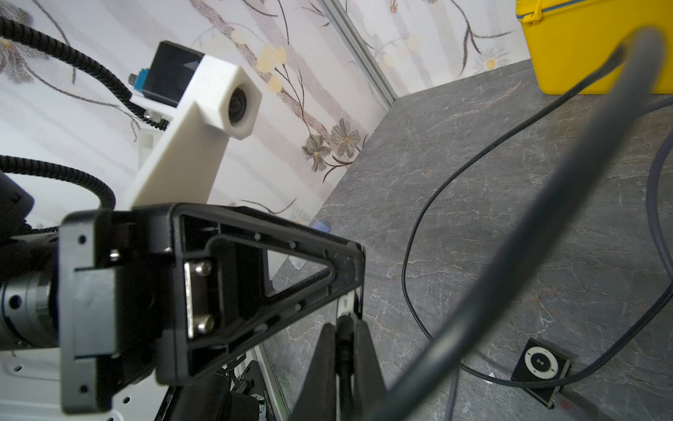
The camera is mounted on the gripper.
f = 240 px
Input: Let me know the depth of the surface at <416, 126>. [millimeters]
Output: 578
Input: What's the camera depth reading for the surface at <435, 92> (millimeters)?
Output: 610
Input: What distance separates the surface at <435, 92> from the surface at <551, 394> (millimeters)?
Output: 594
